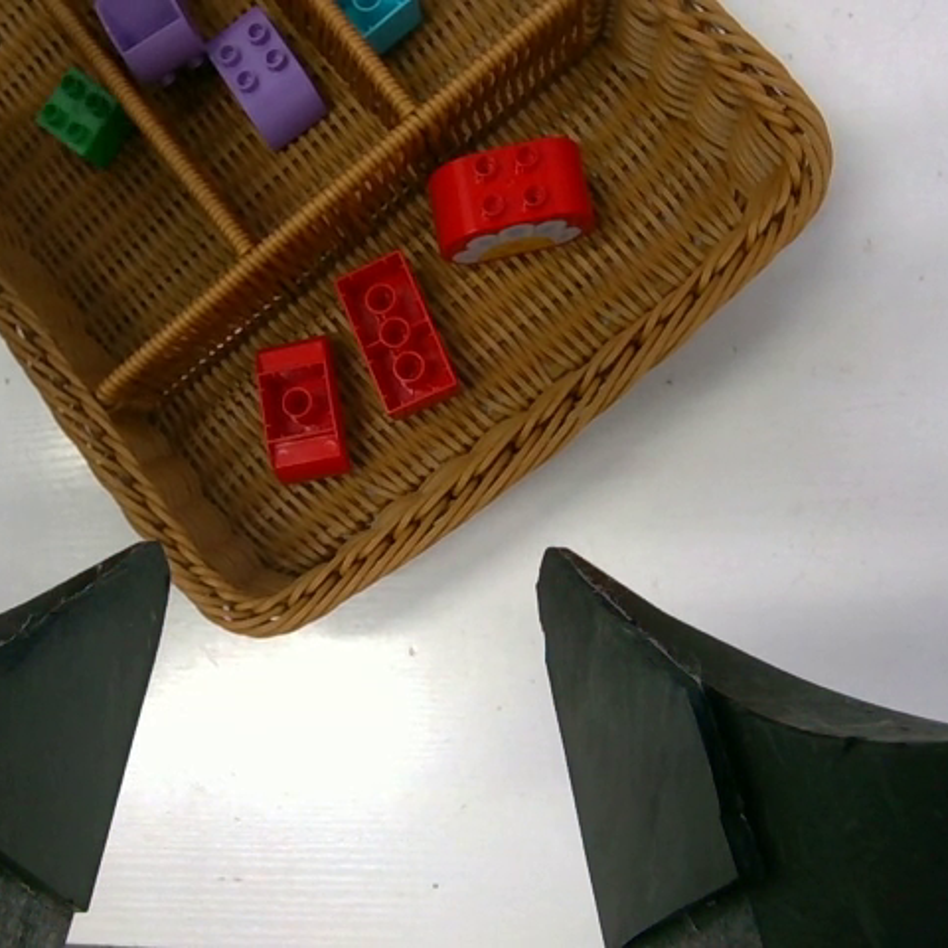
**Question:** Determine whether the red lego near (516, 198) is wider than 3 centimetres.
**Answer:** Yes

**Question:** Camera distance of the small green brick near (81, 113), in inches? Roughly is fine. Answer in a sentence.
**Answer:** In this image, the depth of the small green brick near (81, 113) is roughly 14 inches.

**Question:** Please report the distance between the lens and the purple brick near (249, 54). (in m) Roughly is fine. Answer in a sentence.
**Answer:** Along the camera's viewing axis, the purple brick near (249, 54) is 0.34 metres out.

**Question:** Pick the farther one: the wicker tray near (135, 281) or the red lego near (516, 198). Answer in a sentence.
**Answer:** In this photo, of the wicker tray near (135, 281) and the red lego near (516, 198), the more distant one is the wicker tray.

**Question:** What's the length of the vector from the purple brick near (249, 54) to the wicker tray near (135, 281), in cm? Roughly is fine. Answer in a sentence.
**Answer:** Taking depth into account, the purple brick near (249, 54) and the wicker tray near (135, 281) are 12 centimetres apart.

